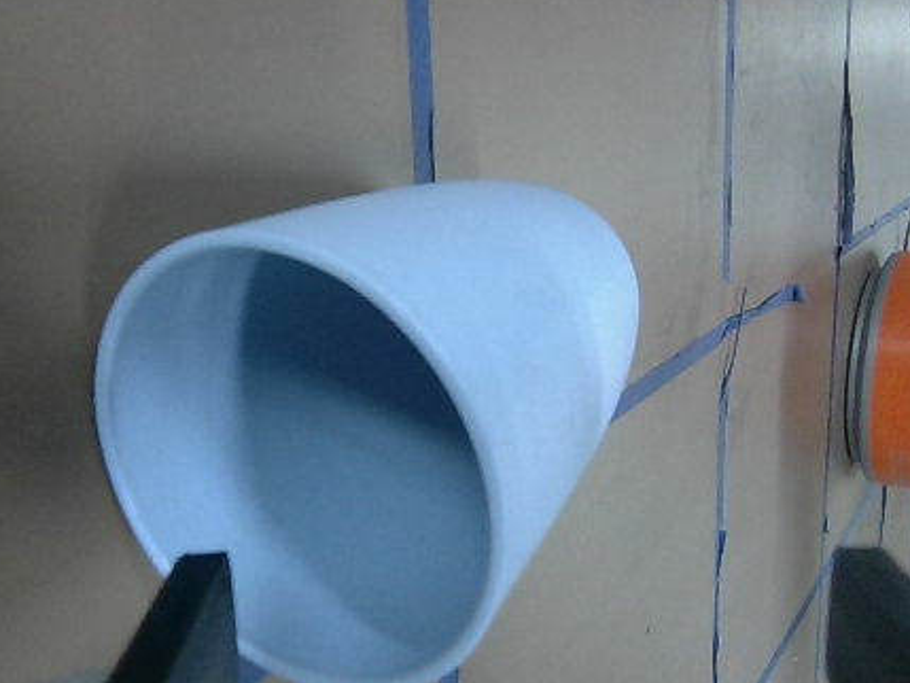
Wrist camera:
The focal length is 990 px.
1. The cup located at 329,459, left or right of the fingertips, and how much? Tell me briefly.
My estimate is 40 mm left.
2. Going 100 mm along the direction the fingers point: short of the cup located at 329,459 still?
no
